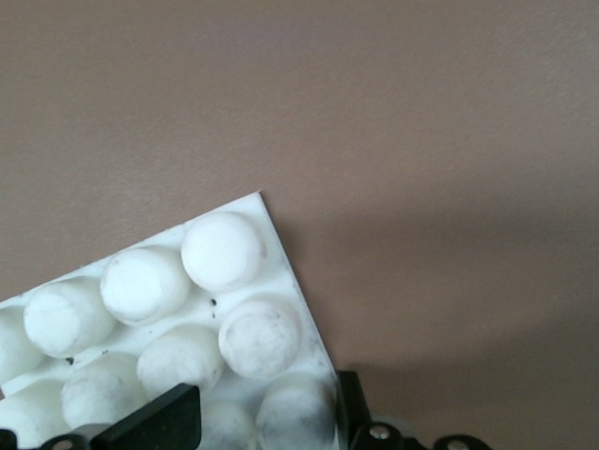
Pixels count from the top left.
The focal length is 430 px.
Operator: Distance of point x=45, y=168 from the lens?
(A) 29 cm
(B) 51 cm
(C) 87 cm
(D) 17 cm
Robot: D
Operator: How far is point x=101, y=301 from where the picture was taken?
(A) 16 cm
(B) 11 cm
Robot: A
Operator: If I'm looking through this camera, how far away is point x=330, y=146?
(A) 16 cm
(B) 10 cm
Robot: A
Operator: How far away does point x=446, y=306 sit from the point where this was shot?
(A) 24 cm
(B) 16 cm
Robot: B
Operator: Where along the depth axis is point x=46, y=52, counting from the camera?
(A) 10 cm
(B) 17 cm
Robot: B
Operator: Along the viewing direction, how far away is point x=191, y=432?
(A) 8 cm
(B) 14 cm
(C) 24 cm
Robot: B
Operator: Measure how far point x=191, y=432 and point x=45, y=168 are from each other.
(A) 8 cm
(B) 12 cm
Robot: B
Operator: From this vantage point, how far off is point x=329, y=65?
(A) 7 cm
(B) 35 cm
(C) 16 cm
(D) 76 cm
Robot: C
